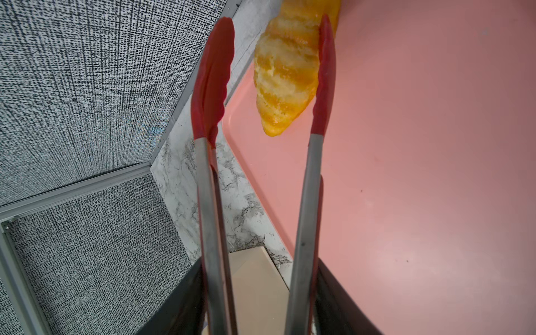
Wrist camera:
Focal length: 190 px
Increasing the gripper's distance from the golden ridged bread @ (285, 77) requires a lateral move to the left.
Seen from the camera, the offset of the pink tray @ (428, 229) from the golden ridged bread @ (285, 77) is 4.8 inches to the right, 4.4 inches down and 0.6 inches forward.
